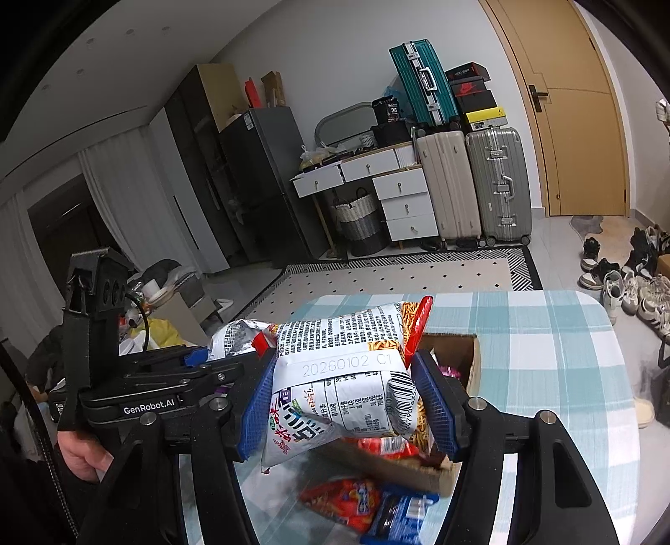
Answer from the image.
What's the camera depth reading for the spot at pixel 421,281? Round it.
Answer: The spot at pixel 421,281 sits about 5 feet away.
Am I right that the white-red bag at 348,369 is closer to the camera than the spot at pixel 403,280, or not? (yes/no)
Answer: Yes
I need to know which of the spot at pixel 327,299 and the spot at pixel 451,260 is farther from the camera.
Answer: The spot at pixel 451,260, it's more distant.
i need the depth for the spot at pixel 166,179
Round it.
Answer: I'd estimate 8 feet.
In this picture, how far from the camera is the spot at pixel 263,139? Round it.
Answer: Approximately 5 feet.
